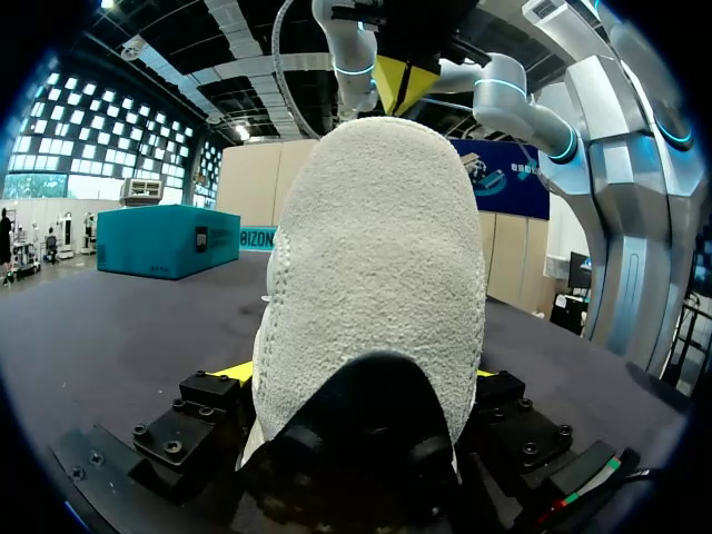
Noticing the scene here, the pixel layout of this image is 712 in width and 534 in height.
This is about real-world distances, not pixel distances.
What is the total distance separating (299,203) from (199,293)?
327 millimetres

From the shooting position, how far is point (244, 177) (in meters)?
2.299

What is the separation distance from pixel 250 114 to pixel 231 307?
705.9 centimetres

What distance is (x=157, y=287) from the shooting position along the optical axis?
0.937 feet

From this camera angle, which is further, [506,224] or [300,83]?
[300,83]

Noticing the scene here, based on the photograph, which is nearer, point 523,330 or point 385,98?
point 385,98

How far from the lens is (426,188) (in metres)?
0.060

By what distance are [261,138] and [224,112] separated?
1.541 metres

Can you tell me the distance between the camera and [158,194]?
215.9 centimetres

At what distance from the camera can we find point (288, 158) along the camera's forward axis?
226.3 cm

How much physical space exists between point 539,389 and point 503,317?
210mm

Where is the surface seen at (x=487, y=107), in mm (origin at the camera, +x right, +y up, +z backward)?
(266, 329, -326)

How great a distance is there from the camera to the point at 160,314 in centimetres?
19.9

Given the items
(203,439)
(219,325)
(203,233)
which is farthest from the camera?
(203,233)

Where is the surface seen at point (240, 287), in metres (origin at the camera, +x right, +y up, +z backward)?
(-0.191, -0.025, -0.363)

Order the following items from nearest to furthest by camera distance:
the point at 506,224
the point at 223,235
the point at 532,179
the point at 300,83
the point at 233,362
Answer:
the point at 233,362 → the point at 223,235 → the point at 532,179 → the point at 506,224 → the point at 300,83

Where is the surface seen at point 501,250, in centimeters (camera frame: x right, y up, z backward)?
(159.2, 23.4, -219.0)

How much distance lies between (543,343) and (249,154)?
287.8 centimetres

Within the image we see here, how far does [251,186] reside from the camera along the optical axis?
2.314 metres

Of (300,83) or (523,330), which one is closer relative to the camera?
(523,330)

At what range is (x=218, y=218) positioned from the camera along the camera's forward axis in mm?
513

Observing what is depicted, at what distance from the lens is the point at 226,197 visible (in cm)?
233.4

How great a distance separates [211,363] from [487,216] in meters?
2.612
